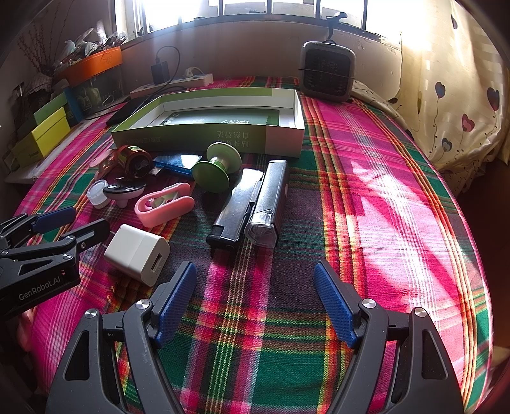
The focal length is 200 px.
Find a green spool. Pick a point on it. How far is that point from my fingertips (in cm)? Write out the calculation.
Where the fingertips would meet: pixel (255, 267), depth ~ 12.9 cm
Green spool: pixel (209, 174), depth ~ 15.0 cm
Ahead = object depth - fingertip depth = 15.0 - 12.9 = 2.1 cm
Right of the fingertips ~ -3.6 cm
Down from the fingertips ~ -6.7 cm
Distance = sqrt(ahead**2 + right**2 + down**2) = sqrt(2.1**2 + (-3.6)**2 + (-6.7)**2) = 7.9 cm
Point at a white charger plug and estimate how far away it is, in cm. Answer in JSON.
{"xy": [139, 253], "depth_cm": 10.6}
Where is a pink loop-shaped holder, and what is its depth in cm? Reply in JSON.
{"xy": [151, 217], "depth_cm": 13.4}
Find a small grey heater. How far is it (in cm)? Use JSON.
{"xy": [326, 65], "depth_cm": 29.0}
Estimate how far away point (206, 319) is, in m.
0.100
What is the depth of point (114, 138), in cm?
19.7
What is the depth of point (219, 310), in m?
0.105
